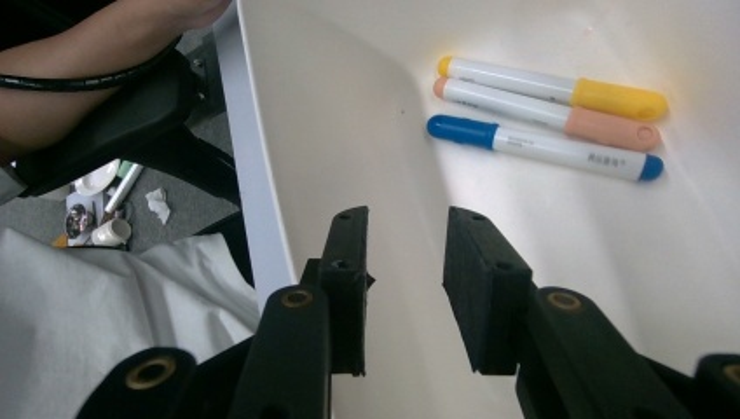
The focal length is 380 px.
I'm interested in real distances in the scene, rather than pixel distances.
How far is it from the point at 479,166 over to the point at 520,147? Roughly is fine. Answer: Looks like 0.03 m.
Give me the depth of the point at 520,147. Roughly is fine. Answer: Approximately 0.23 m.
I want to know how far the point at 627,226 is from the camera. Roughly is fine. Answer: 0.21 m from the camera.
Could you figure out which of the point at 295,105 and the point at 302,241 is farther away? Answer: The point at 295,105 is more distant.
